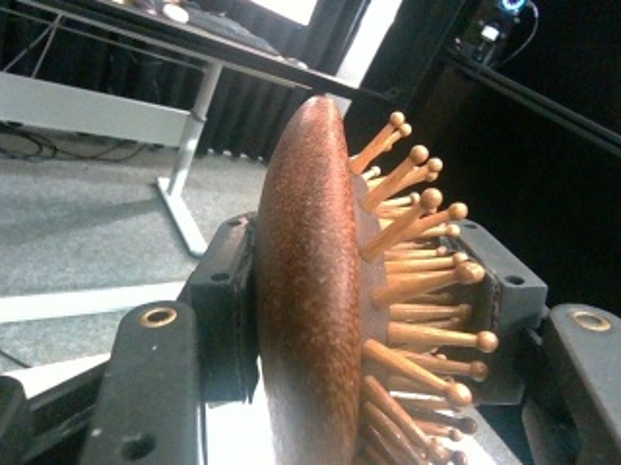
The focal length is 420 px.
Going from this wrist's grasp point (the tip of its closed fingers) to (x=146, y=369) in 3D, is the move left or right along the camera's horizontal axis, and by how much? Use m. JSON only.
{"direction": "left", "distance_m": 0.033}

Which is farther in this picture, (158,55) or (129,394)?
(158,55)

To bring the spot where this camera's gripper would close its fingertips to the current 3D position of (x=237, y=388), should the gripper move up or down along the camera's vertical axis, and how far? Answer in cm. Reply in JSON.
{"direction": "down", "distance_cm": 2.3}

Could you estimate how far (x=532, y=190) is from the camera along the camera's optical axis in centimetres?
113.2

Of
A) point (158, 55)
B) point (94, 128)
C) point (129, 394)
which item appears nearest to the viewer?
point (129, 394)

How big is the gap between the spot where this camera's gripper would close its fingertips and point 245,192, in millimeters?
2048

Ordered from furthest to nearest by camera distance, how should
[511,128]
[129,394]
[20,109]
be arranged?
[20,109] → [511,128] → [129,394]

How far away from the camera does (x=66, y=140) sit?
1.836 m

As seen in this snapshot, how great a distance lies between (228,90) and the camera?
211.4 centimetres

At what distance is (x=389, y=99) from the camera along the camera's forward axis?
1.324 metres

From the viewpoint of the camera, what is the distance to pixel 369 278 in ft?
0.293

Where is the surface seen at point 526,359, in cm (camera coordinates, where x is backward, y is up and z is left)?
(-8.0, -2.4, -4.1)

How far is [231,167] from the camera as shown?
7.507 ft

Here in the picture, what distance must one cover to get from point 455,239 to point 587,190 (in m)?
1.130

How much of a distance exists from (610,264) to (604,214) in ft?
0.394

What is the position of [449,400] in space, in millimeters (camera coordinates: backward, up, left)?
(-75, -30, -25)

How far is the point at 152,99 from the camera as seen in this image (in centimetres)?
186.3

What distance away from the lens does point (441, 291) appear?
0.297ft

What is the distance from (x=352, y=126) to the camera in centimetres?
138.5

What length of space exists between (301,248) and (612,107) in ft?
3.945

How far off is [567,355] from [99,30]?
6.279 ft

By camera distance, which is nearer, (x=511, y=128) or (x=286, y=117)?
(x=511, y=128)

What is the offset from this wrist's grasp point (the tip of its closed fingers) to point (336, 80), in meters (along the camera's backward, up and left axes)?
(-1.063, 0.433, -0.064)

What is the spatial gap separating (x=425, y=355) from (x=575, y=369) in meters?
0.028

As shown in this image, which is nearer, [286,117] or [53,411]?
[53,411]

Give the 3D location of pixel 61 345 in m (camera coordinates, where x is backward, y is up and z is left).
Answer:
(-1.078, -0.294, 0.644)

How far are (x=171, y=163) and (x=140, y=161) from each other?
152mm
